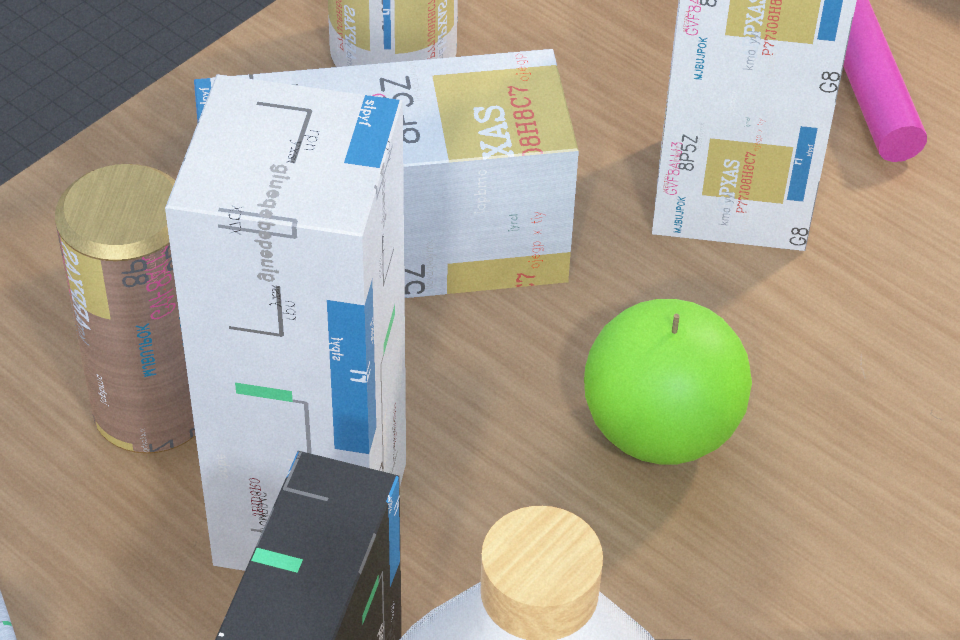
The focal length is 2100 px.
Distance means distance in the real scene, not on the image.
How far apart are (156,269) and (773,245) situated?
1.059 ft

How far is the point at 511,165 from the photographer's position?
92.8cm

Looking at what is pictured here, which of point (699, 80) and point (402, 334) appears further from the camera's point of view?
point (699, 80)

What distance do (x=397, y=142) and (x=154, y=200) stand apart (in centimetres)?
12.9

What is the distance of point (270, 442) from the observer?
2.663ft

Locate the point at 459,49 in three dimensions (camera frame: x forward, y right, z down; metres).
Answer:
(1.100, -0.011, -0.142)

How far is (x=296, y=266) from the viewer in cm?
73.1

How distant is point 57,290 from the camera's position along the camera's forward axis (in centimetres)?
98.5

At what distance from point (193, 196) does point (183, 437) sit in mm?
220

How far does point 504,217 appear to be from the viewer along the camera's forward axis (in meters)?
0.953

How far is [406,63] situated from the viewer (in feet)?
3.154

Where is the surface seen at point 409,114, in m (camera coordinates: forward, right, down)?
(0.939, -0.032, -0.092)

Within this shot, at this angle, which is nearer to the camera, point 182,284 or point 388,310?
point 182,284

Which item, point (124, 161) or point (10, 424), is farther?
point (124, 161)

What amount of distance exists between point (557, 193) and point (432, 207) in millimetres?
57

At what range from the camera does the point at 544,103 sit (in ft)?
3.104

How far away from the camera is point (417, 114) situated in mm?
940

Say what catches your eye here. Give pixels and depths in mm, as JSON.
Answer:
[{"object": "box", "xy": [289, 292], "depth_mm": 742}]
